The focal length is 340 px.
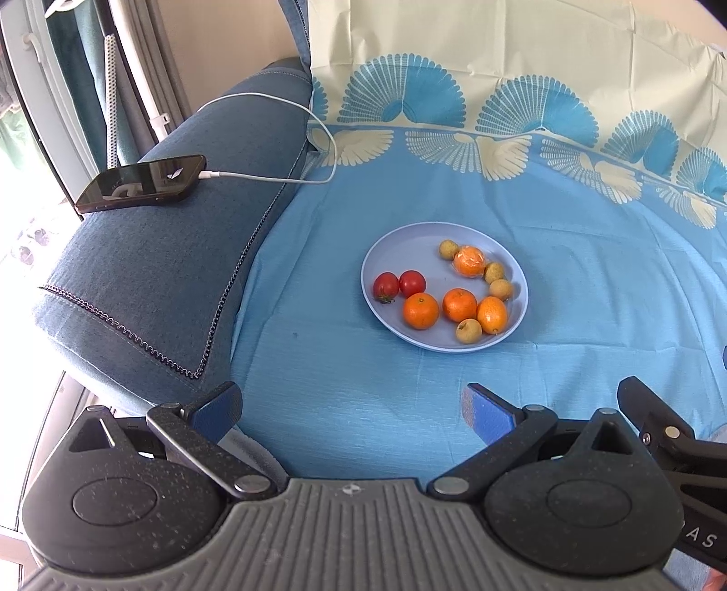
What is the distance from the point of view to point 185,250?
0.945 ft

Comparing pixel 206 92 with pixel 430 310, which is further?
pixel 206 92

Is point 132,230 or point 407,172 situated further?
point 407,172

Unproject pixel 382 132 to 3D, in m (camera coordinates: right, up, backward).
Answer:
(0.057, 0.341, -0.611)

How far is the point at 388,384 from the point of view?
0.316m

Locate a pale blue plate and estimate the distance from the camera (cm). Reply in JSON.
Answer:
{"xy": [391, 246], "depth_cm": 40.6}

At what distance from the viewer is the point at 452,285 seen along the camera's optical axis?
1.247ft

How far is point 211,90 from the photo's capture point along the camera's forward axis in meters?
0.779

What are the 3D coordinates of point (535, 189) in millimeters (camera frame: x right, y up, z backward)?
(306, 194, -490)

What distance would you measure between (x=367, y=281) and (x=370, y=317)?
40 millimetres

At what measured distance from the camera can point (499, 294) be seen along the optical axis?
35.0cm

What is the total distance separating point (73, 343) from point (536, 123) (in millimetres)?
783

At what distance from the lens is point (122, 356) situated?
21.7 centimetres

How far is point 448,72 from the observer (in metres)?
0.523

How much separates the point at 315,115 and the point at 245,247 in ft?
1.140

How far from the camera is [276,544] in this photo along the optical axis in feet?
0.143

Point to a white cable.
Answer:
(282,180)

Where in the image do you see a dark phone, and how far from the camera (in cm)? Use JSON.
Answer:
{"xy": [142, 189], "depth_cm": 28.0}

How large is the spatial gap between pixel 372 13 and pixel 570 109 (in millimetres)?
433

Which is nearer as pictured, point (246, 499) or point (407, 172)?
point (246, 499)
